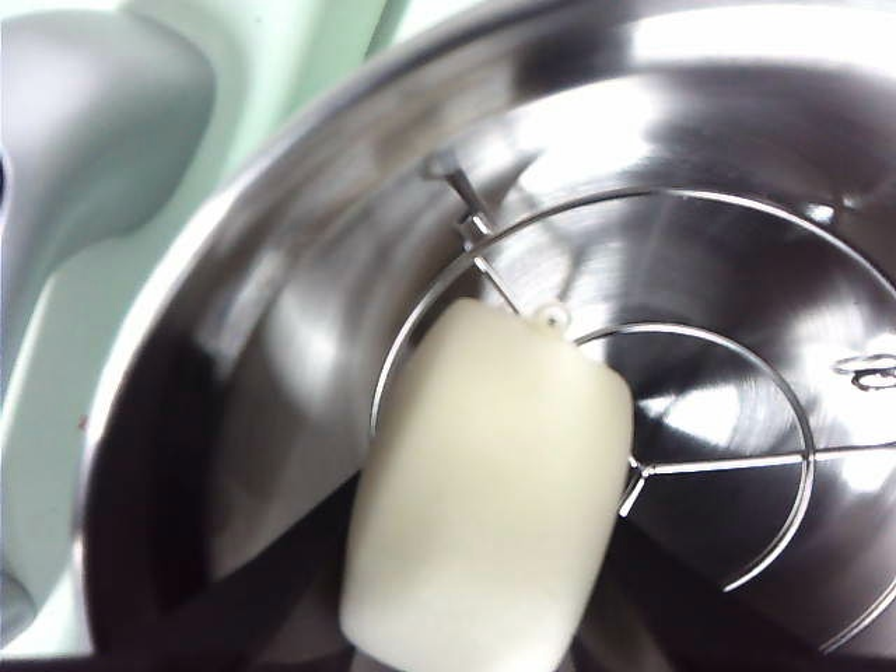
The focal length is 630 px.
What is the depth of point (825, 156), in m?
0.119
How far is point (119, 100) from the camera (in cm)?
9.0
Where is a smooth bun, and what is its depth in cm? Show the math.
Location: (483, 497)
Edge pixels: (367, 463), (610, 539)
Span in the image = √((610 − 367)² + (539 − 463)²) = 255 px
Actual span ≈ 3.4 cm
Distance from the camera = focal length × actual span ÷ span in the image = 630 × 3.4 ÷ 255 = 8.4 cm
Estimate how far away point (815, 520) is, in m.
0.154
